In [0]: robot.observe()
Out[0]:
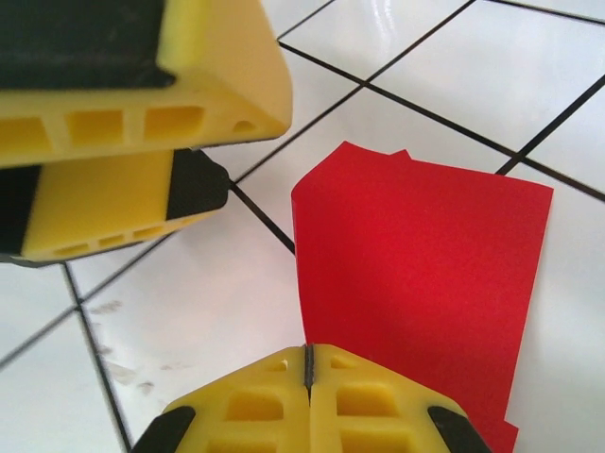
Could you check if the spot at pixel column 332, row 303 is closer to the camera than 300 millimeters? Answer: Yes.
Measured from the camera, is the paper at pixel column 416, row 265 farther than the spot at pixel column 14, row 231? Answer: Yes.
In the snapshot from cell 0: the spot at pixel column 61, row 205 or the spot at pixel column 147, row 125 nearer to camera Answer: spot at pixel column 147, row 125
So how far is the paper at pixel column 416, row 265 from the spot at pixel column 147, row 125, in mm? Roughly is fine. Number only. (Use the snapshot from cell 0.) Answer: 115
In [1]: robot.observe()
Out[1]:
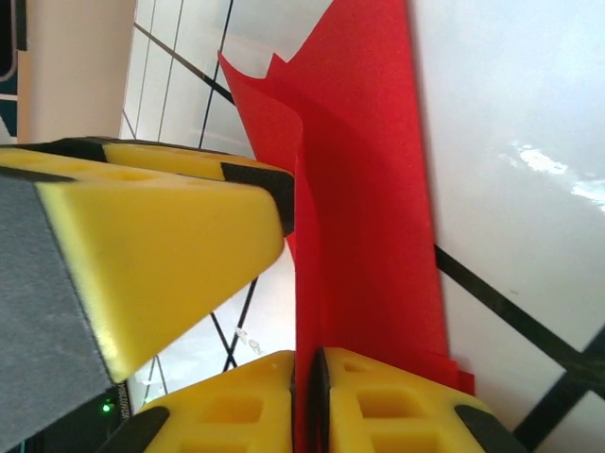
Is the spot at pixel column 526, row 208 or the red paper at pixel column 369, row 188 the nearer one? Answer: spot at pixel column 526, row 208
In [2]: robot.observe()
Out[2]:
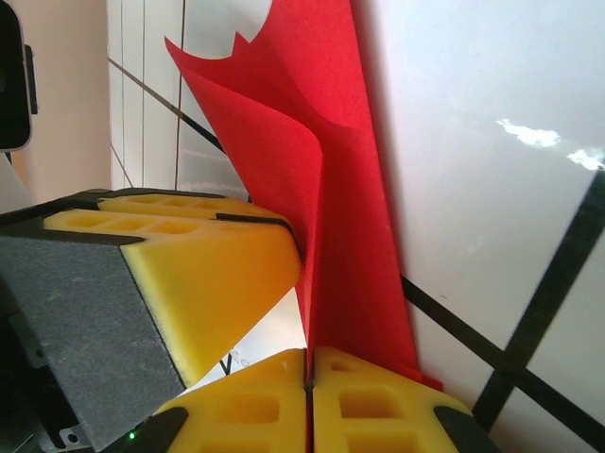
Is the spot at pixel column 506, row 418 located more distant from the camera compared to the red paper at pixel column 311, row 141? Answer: No.
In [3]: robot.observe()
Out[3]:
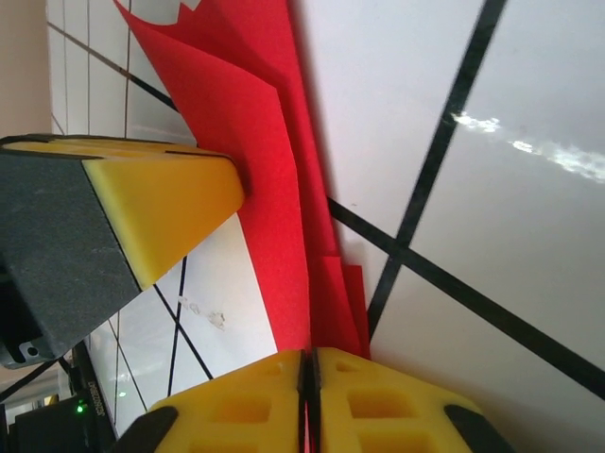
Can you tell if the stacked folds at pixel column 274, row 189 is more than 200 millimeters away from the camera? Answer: No.
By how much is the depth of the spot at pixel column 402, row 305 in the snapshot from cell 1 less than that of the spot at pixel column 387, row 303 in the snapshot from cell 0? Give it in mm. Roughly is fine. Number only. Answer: 53
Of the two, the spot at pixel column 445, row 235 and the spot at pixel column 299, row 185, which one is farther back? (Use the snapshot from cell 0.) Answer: spot at pixel column 299, row 185
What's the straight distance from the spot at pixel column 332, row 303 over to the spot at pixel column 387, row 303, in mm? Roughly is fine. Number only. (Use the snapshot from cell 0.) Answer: 22
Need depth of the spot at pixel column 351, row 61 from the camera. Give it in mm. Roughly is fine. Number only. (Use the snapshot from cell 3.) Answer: 84
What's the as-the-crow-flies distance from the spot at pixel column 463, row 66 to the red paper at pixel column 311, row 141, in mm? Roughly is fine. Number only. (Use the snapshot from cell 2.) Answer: 39
